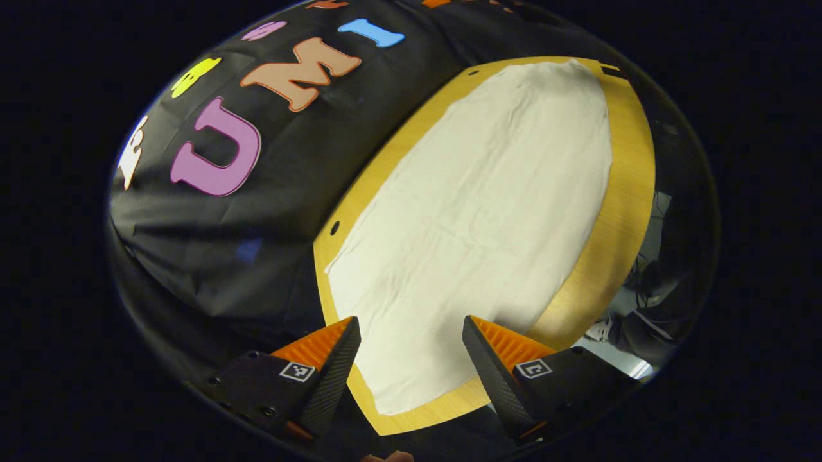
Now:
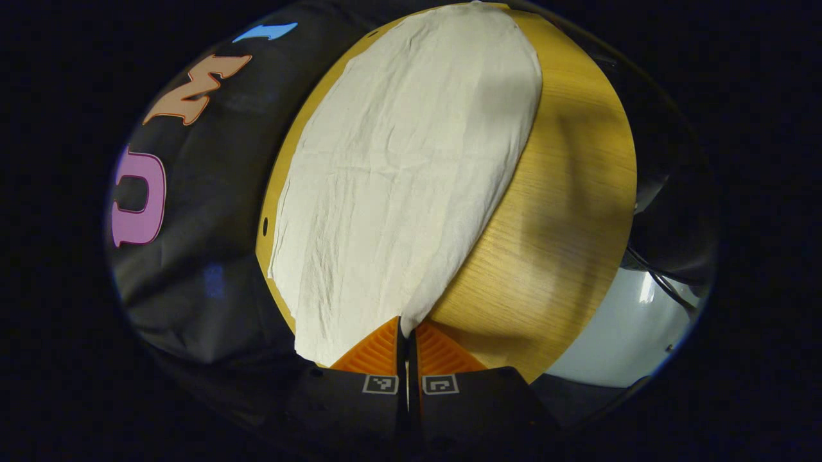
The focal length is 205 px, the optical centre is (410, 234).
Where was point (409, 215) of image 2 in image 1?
[471, 275]
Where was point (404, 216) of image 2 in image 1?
[468, 275]
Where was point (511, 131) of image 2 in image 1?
[554, 242]
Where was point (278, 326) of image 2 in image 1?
[302, 311]
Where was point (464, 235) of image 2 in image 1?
[500, 299]
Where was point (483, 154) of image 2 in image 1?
[531, 253]
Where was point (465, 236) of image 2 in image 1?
[500, 300]
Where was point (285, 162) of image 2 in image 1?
[373, 181]
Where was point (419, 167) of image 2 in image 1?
[489, 246]
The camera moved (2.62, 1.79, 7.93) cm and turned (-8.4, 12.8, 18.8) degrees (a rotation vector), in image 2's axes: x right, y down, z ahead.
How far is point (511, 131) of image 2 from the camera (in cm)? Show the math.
In image 1: (554, 242)
Lens distortion: too large to triangulate
Depth ~ 10.0 cm
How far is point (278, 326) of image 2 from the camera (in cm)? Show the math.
In image 1: (302, 311)
Lens distortion: too large to triangulate
Depth ~ 59.7 cm
